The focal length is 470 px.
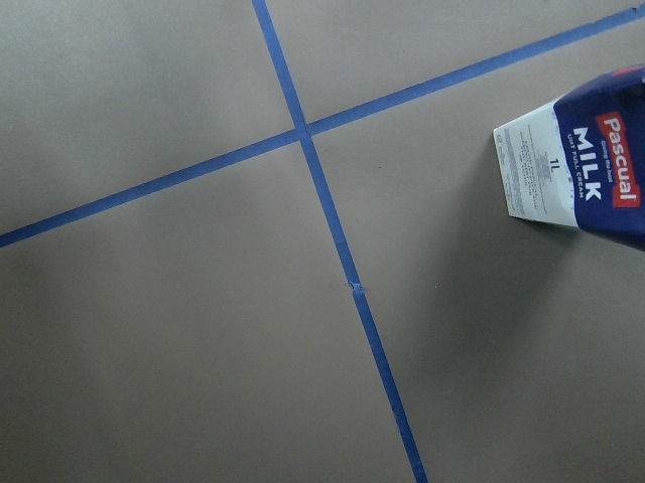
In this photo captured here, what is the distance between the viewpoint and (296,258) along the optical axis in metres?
0.383

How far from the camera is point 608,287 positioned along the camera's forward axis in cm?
37.2

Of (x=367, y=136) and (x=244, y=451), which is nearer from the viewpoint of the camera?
(x=367, y=136)

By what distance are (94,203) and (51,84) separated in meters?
0.101

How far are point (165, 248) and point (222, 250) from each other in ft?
0.155

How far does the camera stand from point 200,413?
0.404m

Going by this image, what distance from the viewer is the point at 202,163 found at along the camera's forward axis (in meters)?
0.378

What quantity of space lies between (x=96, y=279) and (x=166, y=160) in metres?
0.118

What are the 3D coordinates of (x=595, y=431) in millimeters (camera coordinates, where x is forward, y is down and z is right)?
(387, 155, 226)

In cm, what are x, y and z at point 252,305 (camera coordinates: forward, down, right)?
(39.0, 5.1, -5.9)

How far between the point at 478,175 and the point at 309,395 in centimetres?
22.8

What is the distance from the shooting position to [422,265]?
378 millimetres

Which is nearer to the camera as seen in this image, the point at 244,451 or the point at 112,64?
the point at 112,64

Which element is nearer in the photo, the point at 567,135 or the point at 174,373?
the point at 567,135

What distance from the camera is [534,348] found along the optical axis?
382 millimetres

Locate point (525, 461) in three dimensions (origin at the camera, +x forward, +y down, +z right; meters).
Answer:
(0.394, 0.183, 0.171)

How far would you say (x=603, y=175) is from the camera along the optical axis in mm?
231

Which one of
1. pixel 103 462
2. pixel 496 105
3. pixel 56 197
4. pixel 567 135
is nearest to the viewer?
pixel 567 135

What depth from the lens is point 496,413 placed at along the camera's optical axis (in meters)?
0.390

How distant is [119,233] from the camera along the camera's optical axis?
38.9 centimetres

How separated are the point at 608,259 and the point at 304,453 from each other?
296 mm

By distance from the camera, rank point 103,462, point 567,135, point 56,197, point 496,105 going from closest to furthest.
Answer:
1. point 567,135
2. point 496,105
3. point 56,197
4. point 103,462

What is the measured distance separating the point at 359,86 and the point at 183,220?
6.98 inches
